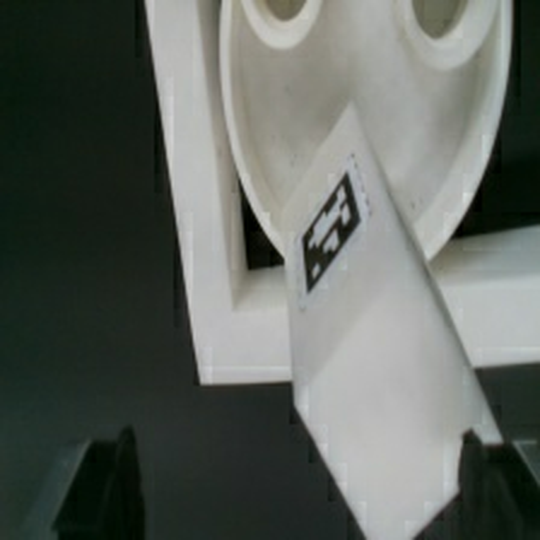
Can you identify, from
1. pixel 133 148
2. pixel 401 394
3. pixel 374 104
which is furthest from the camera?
pixel 133 148

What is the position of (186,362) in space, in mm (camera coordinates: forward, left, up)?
(208, 48, -30)

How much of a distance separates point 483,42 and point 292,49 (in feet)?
0.234

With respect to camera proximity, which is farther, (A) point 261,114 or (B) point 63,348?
(B) point 63,348

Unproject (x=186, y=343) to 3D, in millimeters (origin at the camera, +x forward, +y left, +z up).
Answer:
(206, 47, -24)

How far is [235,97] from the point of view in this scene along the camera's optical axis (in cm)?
15.1

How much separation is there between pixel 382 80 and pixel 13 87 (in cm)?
18.1

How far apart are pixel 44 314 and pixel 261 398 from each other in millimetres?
127

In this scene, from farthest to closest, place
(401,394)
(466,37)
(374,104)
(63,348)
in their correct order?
(63,348) → (374,104) → (466,37) → (401,394)

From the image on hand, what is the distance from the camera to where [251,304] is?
0.548 ft

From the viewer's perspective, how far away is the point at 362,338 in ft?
0.296

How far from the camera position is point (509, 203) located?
166 millimetres

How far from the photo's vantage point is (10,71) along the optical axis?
19.2 cm

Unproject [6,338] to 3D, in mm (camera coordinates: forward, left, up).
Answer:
(226, 158, -24)

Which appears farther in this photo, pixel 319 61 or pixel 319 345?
pixel 319 61

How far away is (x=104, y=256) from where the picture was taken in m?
0.204

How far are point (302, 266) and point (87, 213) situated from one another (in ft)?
0.439

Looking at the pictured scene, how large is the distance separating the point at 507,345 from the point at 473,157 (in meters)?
0.044

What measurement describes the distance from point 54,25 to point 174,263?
0.280 feet

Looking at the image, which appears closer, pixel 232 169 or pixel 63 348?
pixel 232 169

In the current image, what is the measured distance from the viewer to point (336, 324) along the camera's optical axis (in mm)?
96

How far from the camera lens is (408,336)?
8.9cm

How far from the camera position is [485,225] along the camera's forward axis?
0.168 metres
